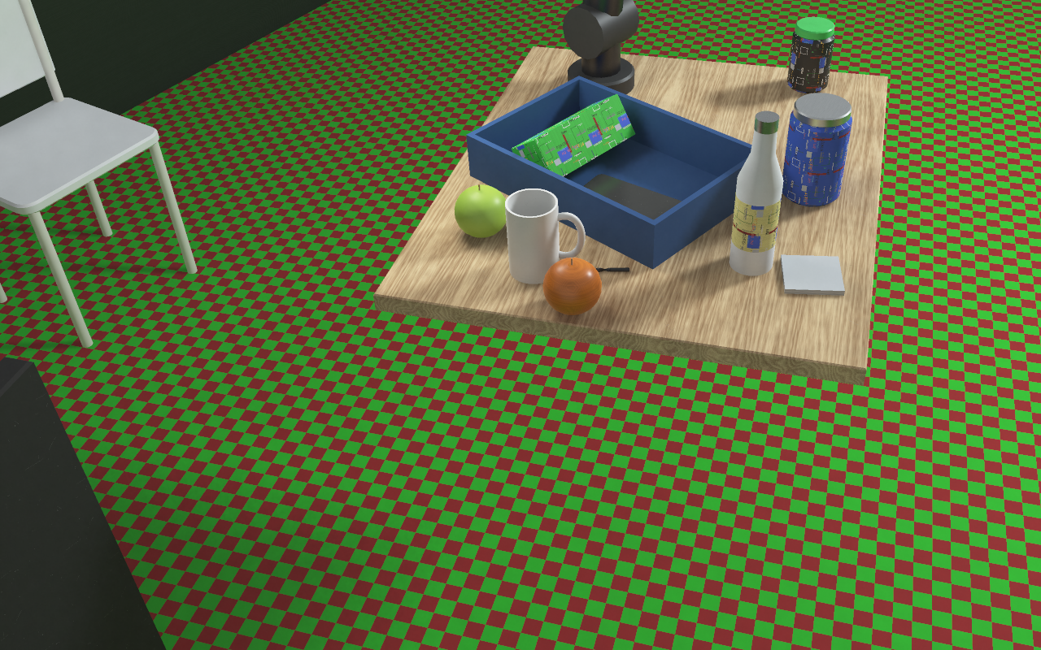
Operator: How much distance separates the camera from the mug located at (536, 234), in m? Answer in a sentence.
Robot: The camera is separated from the mug located at (536, 234) by 1.42 meters.
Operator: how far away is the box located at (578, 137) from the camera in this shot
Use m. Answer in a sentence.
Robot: By my estimate, the box located at (578, 137) is 1.64 meters from the camera.
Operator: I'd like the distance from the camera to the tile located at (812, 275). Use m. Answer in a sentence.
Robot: The distance between the lens and the tile located at (812, 275) is 1.45 meters.
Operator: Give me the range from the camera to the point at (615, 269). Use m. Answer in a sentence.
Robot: From the lens, the point at (615, 269) is about 1.48 meters away.
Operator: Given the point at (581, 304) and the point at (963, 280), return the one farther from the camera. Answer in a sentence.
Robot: Between the point at (581, 304) and the point at (963, 280), the one lying at greater depth is the point at (963, 280).
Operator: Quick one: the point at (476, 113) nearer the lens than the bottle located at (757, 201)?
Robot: no
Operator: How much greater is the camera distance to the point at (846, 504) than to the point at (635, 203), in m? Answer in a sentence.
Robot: The point at (846, 504) is farther from the camera than the point at (635, 203) by 0.71 meters.
